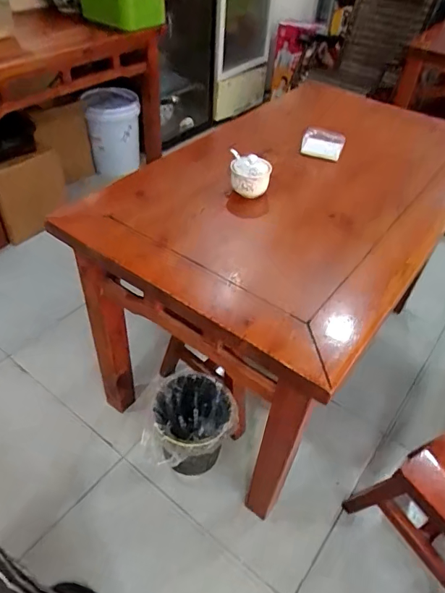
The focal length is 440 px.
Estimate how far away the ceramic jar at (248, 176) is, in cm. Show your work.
Opposite edges: (250, 153), (250, 199)
Physical span ≈ 10.8 cm
Span in pixels = 199 - 153 = 46 px
Distance from the camera = focal length × physical span / span in pixels = 440 × 10.8 / 46 = 103.3 cm
